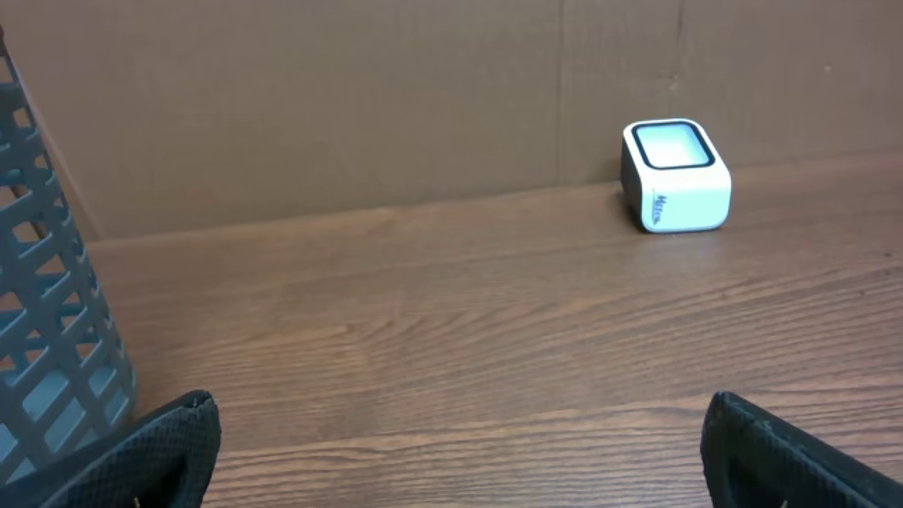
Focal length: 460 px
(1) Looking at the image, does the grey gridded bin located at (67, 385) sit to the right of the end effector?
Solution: No.
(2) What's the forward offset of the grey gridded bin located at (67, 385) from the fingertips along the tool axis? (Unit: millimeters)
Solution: Approximately 114 mm.
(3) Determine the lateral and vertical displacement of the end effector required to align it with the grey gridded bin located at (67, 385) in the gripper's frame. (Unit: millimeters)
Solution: 204 mm to the left / 95 mm down.
